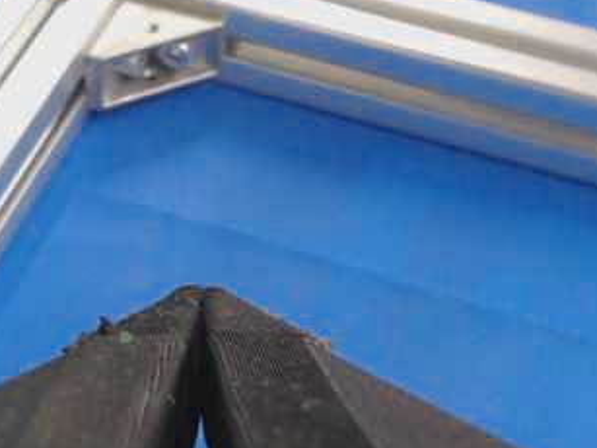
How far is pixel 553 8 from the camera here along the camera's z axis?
40.3 cm

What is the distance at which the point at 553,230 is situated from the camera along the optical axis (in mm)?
338

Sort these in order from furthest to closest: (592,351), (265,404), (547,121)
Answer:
(547,121)
(592,351)
(265,404)

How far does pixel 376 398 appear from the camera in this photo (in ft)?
0.326

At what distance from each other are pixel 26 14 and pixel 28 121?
0.049 metres

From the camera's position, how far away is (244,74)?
36.8cm

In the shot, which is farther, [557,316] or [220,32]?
[220,32]

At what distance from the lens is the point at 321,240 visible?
32.8 centimetres

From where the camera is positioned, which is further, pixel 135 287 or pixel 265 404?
pixel 135 287

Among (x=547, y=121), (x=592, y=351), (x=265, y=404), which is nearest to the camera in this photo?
(x=265, y=404)

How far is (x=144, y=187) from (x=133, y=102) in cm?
3.7

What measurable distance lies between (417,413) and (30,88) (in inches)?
10.06

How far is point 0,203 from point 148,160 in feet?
0.151

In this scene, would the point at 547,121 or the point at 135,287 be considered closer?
the point at 135,287

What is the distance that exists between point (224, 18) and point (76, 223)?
79 mm

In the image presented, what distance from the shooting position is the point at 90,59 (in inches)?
13.71

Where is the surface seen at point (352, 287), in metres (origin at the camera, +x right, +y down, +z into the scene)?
(0.014, 0.016, 0.318)

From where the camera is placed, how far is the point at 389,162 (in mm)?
352

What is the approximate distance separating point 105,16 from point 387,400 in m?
0.278

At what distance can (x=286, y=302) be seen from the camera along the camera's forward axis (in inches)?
12.30

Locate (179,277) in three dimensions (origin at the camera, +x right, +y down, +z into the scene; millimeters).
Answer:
(-30, 14, 315)

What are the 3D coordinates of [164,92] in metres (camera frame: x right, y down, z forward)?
(-0.040, -0.039, 0.366)

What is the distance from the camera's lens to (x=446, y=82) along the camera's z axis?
0.351m
